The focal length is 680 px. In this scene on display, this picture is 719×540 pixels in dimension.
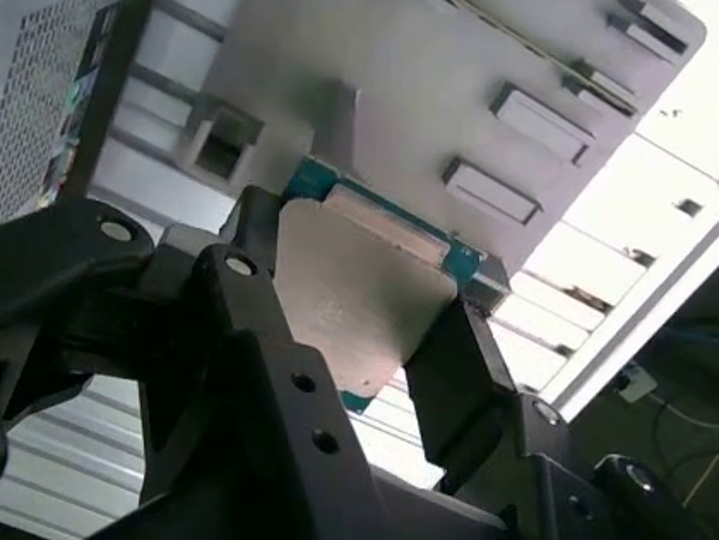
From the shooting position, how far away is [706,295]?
1.35m

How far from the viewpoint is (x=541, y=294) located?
44.5cm

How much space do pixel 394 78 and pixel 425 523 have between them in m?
0.32

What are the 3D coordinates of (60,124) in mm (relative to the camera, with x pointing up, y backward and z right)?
(73, -333, -150)

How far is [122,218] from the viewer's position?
10.6 cm

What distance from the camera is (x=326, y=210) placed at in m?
0.14

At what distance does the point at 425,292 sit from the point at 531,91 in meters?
0.26

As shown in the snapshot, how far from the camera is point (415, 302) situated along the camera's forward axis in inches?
5.84

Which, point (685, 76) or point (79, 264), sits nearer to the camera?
point (79, 264)

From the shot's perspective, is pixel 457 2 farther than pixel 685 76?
No

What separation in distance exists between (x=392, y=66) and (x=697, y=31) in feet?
0.49

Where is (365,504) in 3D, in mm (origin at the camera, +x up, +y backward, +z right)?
(-25, -71, 1)

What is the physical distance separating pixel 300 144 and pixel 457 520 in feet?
1.06

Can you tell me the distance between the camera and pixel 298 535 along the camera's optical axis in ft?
0.21

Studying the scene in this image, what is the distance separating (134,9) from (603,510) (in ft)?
1.09

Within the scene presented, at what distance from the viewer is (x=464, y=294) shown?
151mm

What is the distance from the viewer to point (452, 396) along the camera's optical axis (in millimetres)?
137

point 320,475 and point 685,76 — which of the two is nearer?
point 320,475

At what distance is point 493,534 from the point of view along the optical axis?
8.9cm

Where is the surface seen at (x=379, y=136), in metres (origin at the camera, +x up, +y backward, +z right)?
(0.075, -0.388, 0.011)

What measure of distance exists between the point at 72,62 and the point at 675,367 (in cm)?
141.9

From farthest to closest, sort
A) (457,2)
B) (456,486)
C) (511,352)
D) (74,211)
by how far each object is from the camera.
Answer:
1. (511,352)
2. (457,2)
3. (456,486)
4. (74,211)

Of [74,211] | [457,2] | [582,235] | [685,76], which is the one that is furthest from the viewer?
[582,235]
